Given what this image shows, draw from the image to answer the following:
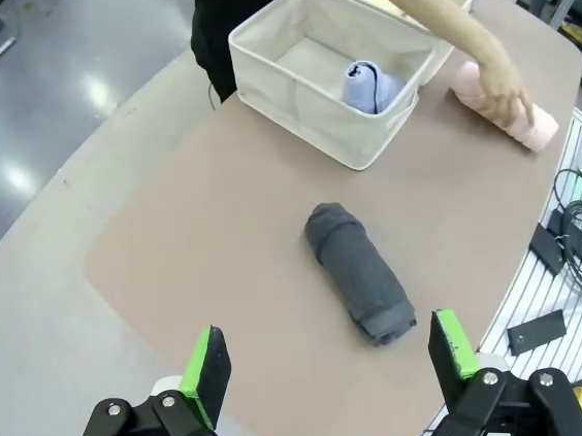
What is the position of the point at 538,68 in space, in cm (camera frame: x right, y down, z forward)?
(58.9, -35.7, 70.4)

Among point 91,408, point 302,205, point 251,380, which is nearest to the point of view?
point 251,380

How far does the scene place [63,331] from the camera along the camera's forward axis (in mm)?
1314

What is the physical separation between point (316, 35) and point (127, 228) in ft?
1.69

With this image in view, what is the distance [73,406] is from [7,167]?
52.58 inches

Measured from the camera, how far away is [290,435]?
46.1 centimetres

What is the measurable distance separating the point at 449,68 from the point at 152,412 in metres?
0.80

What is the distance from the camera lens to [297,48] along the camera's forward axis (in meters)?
0.70

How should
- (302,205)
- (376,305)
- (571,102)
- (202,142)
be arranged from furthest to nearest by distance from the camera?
(571,102) > (202,142) > (302,205) > (376,305)

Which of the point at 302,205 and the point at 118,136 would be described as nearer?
the point at 302,205

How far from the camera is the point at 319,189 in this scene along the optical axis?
594 millimetres

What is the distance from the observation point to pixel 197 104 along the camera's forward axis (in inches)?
67.70

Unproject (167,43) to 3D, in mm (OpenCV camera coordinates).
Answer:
(-712, -1012, 1929)

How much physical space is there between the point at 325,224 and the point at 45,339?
1.45 m

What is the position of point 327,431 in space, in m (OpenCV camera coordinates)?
(0.052, 0.298, 0.463)

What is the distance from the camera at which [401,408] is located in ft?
1.55

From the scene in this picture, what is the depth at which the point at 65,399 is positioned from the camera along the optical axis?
1.21 m

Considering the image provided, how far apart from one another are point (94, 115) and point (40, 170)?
1.332 ft

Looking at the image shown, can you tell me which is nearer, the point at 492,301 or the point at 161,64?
the point at 492,301

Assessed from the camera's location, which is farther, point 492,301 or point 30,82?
point 30,82

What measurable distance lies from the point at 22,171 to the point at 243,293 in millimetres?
1790

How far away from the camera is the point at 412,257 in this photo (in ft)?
1.81

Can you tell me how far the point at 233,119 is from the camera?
64.3 cm
